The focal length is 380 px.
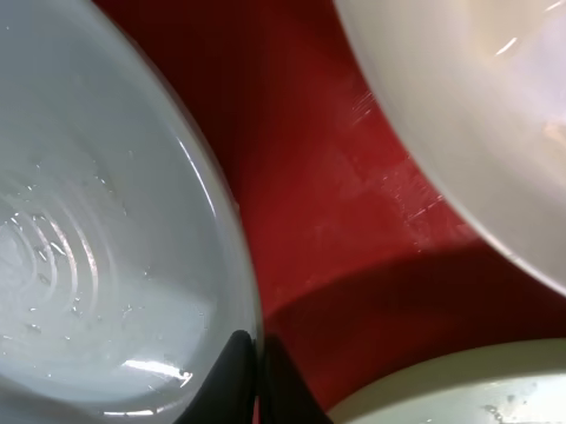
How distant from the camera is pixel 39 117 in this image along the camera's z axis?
93 millimetres

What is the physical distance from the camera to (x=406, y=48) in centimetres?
7.1

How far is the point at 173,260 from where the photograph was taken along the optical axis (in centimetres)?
10.5

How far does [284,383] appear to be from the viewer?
6.6 centimetres

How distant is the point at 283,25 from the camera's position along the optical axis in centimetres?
7.7

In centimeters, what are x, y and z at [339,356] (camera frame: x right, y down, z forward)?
(1.6, 4.3, 11.5)

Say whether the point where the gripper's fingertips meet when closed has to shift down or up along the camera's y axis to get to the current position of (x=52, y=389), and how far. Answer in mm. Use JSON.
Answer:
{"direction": "down", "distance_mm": 29}

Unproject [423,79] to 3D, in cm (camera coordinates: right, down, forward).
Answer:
(2.6, -2.5, 7.3)

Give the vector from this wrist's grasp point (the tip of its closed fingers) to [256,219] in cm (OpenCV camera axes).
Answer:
(0.0, -3.3, 0.4)

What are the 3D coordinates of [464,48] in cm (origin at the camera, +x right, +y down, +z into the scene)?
(3.2, -2.9, 7.1)

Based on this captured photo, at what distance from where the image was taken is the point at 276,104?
0.09m

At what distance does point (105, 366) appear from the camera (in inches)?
4.86

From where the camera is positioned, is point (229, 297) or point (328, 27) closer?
point (328, 27)

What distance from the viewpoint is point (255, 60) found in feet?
0.27

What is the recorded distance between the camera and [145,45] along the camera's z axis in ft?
0.27

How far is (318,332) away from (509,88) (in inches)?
3.03

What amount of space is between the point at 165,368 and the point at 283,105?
0.09m

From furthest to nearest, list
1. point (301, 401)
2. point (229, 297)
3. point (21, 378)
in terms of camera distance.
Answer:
point (21, 378) > point (229, 297) > point (301, 401)

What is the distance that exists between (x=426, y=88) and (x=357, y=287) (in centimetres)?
5.3

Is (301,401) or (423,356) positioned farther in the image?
(423,356)

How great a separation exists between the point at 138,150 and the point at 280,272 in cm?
4.9

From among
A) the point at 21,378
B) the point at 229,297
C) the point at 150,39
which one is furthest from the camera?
the point at 21,378

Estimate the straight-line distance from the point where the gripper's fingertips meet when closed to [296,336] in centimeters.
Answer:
2.3

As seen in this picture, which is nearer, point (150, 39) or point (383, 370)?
point (150, 39)

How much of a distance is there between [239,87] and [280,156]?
0.02 metres

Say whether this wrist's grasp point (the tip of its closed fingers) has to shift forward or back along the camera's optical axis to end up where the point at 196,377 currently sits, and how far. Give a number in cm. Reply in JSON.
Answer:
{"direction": "forward", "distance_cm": 2.6}

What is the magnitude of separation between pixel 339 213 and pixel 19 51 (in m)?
0.09
